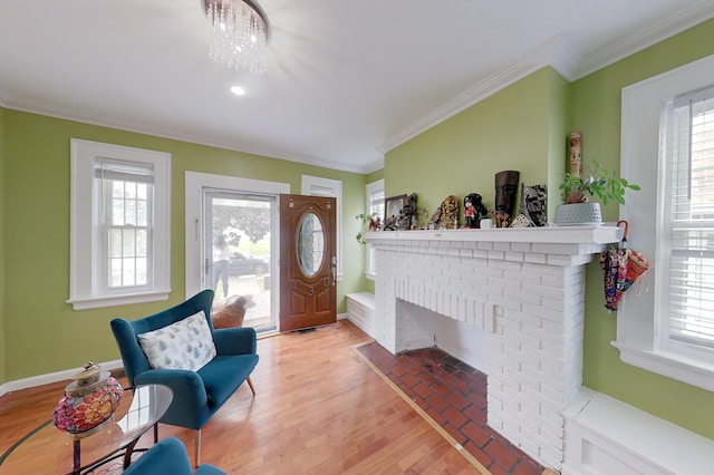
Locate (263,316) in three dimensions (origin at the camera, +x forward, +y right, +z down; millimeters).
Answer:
(3520, -1363, 1151)

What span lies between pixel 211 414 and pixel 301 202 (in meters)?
2.59

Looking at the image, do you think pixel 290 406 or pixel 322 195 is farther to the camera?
pixel 322 195

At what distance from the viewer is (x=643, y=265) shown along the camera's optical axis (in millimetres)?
1406

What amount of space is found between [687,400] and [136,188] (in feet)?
15.2

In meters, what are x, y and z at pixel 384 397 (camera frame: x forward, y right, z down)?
(2.05, 0.23, 1.37)

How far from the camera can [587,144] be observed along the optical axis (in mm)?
1657

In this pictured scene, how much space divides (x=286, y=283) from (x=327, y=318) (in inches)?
33.0

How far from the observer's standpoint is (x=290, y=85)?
1.92m

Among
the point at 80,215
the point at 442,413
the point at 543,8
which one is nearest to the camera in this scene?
the point at 543,8

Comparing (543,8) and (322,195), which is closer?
(543,8)

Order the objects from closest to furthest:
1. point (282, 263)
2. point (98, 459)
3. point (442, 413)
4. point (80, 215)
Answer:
point (98, 459) < point (442, 413) < point (80, 215) < point (282, 263)

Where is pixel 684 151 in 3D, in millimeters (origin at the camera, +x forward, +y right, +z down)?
(1378, 1876, -495)

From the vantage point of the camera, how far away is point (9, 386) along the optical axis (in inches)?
83.4

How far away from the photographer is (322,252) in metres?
3.75

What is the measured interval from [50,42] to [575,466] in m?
4.04

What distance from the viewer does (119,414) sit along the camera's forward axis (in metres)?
1.20

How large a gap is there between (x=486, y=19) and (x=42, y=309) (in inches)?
166

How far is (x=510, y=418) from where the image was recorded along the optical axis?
64.3 inches

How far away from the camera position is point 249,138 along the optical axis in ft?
9.74

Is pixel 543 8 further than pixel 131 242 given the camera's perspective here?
No

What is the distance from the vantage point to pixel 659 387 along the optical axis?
139 cm

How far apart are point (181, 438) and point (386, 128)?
319cm
